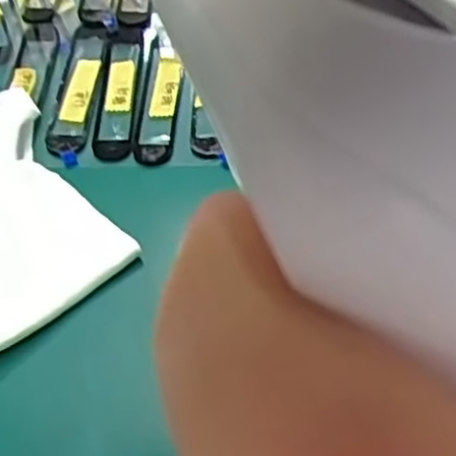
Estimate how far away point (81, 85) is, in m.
0.290
